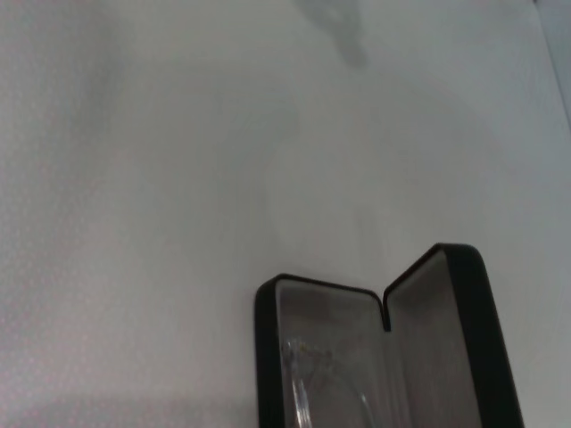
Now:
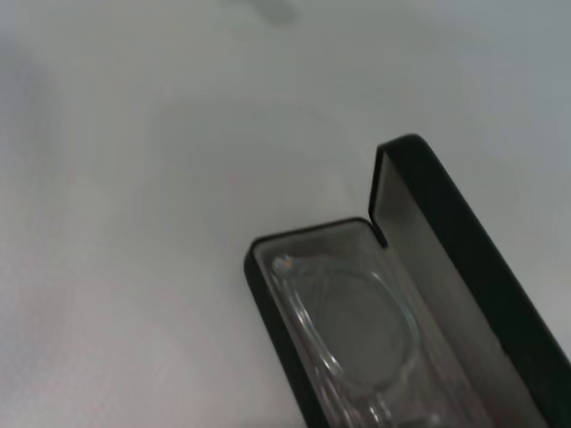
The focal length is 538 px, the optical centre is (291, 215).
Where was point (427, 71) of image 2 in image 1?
[449, 166]
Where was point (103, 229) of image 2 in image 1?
[129, 213]
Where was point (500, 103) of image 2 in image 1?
[498, 220]
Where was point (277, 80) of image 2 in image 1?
[325, 123]
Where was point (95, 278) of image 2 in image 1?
[107, 262]
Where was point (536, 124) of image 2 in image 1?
[521, 250]
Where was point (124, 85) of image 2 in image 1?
[190, 72]
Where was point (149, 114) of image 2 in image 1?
[204, 111]
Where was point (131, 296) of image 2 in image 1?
[137, 293]
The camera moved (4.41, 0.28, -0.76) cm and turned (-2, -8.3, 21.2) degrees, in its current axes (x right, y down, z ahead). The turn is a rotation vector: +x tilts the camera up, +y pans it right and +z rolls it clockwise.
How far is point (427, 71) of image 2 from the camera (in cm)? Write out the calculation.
Match in image 1: (449, 166)
Lens distortion: small
With the camera's turn undone = (449, 166) rotated by (2, 8.3, -21.2) degrees = (503, 72)
Parallax in x = 503 − 427 = 76 px
Pixels from centre = 503 − 291 = 212 px
Depth = (focal length × move right − pixels from centre × move ahead) ÷ parallax = (538 × 4.41 − 212 × (-0.76)) ÷ 76 = (2372.58 − (-161.12)) ÷ 76 = 2533.7 ÷ 76 = 33.3 cm
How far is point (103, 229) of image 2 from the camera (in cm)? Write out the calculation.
Match in image 1: (129, 213)
Lens distortion: small
With the camera's turn undone = (129, 213) rotated by (2, 8.3, -21.2) degrees = (216, 238)
Parallax in x = 216 − 103 = 113 px
Pixels from centre = 216 − 291 = -75 px
Depth = (focal length × move right − pixels from centre × move ahead) ÷ parallax = (538 × 4.41 − (-75) × (-0.76)) ÷ 113 = (2372.58 − 57) ÷ 113 = 2315.58 ÷ 113 = 20.5 cm
